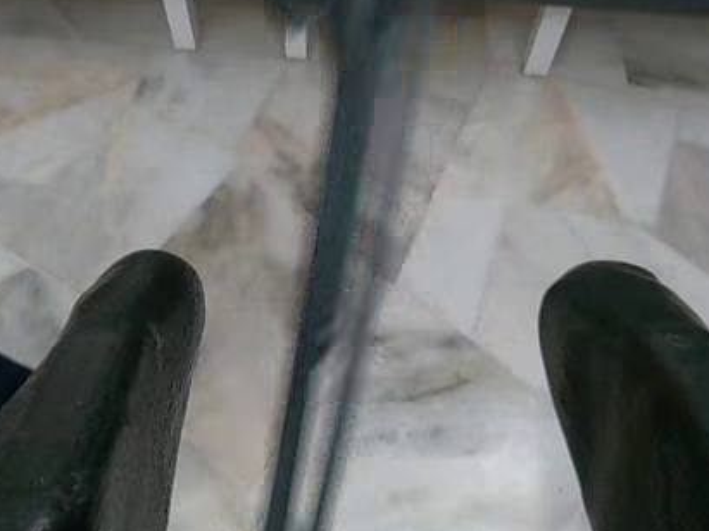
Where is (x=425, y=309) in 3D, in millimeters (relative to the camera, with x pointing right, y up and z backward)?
(90, -59, -905)

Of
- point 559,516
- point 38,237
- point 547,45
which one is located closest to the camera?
point 559,516

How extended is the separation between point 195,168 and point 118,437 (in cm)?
96.7

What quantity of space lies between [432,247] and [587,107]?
35.6 cm

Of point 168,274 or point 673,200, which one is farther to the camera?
point 673,200

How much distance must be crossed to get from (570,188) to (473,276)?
0.681 feet

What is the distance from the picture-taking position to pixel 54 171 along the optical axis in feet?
3.211

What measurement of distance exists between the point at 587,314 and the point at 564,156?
994 mm

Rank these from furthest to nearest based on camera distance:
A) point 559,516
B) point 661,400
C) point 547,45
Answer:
point 547,45, point 559,516, point 661,400

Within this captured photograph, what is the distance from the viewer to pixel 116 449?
6.2 cm

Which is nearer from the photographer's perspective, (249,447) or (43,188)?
(249,447)

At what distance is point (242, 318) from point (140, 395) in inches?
32.63

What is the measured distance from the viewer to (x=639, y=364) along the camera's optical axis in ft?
0.253

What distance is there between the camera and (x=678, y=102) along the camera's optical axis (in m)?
1.088

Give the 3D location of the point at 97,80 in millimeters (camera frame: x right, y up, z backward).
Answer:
(-404, 290, -1062)

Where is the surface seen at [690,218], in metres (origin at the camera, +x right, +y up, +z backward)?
(0.470, 0.066, -0.989)

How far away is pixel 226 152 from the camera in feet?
3.306

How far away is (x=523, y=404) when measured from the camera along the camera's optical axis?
0.850 meters

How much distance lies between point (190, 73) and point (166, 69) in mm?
39

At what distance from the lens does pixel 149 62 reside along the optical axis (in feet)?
3.557

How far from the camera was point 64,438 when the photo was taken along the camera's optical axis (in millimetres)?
60

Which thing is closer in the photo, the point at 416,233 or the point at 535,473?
the point at 535,473

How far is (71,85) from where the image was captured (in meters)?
1.055
